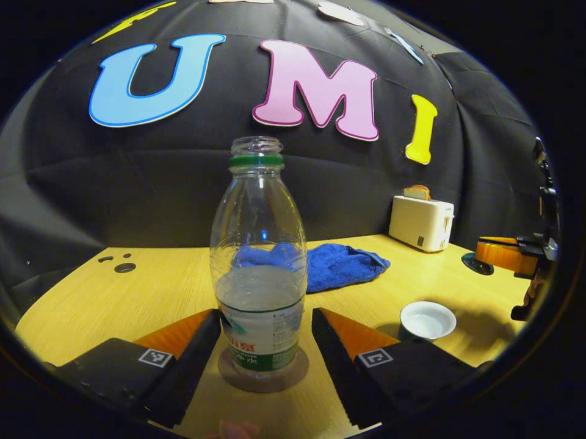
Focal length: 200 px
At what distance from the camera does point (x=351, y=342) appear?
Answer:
approximately 91 mm
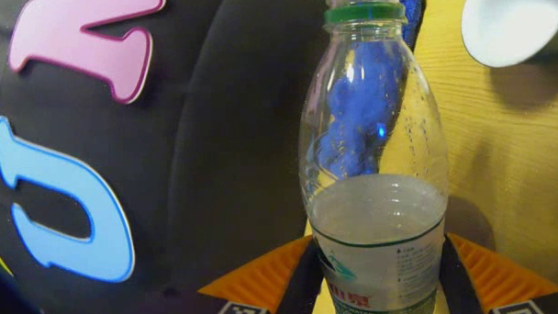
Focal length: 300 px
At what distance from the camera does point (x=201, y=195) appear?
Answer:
approximately 509 mm
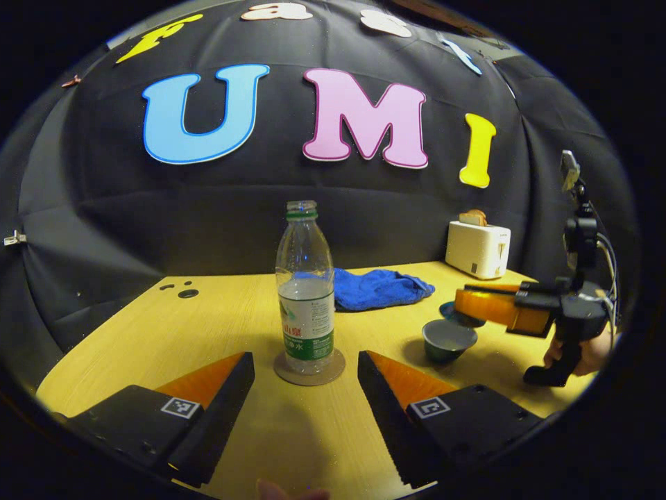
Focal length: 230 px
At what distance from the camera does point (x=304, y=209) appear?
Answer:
approximately 206 mm
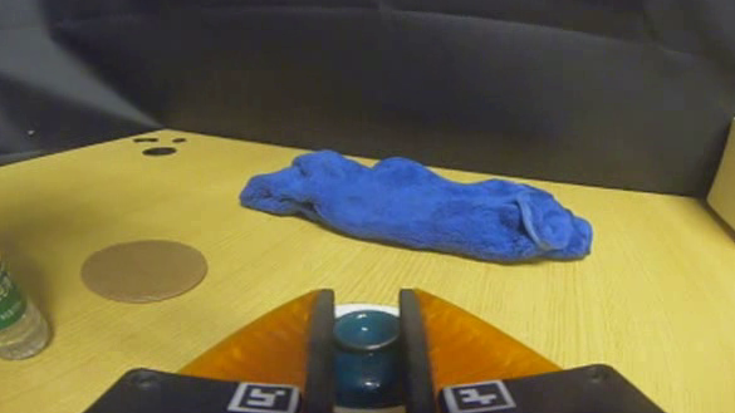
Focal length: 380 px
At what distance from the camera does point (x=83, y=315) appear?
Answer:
approximately 173 mm
